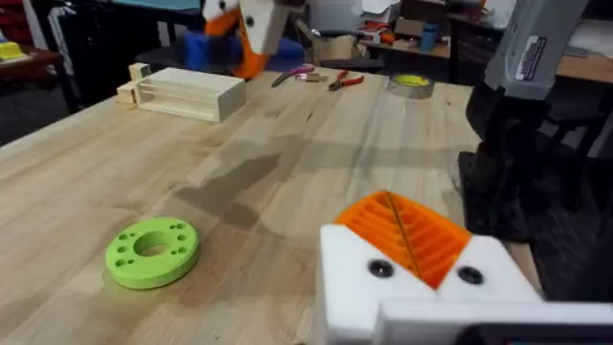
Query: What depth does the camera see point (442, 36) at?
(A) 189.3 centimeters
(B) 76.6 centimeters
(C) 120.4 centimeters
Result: (A) 189.3 centimeters
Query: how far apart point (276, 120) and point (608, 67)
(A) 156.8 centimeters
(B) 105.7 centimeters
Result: (A) 156.8 centimeters
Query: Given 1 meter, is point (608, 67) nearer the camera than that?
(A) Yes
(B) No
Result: (B) No
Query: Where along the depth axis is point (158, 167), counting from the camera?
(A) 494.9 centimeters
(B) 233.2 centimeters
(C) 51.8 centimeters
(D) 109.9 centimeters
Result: (C) 51.8 centimeters
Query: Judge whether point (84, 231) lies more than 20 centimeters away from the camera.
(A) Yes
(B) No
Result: (A) Yes
